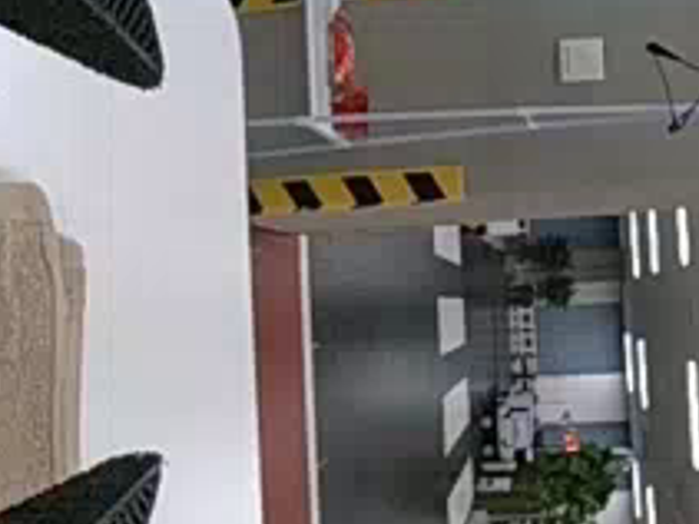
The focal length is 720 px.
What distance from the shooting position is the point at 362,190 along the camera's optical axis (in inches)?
86.06

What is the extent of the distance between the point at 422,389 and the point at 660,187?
3.857m

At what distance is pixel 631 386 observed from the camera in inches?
362.42

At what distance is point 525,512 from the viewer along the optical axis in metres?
8.310

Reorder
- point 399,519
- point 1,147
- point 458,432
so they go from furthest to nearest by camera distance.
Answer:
point 458,432 > point 399,519 > point 1,147

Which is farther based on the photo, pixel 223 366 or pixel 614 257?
pixel 614 257

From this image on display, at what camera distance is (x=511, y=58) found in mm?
2087

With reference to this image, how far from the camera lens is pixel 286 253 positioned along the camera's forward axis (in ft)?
9.971

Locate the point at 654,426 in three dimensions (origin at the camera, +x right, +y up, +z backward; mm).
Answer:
(3824, -2064, -8557)

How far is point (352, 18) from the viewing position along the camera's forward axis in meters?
2.240

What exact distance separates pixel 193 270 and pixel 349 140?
5.487 feet

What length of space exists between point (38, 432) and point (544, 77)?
1959 mm

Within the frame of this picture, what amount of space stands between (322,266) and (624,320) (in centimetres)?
704.1

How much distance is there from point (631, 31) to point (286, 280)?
5.434 feet

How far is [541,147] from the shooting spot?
203.9cm

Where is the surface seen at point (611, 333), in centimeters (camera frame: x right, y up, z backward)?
(358.5, -97.6, -943.8)

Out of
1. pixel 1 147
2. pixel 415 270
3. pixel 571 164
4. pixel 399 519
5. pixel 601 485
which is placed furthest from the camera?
pixel 601 485

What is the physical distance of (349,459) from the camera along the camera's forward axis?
375.6 centimetres

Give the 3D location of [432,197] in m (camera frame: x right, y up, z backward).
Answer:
(0.252, 0.192, -2.129)

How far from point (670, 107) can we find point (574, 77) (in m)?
0.363

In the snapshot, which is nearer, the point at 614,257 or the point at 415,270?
the point at 415,270

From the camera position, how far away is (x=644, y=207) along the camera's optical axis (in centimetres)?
259.9

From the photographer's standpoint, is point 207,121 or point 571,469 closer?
point 207,121
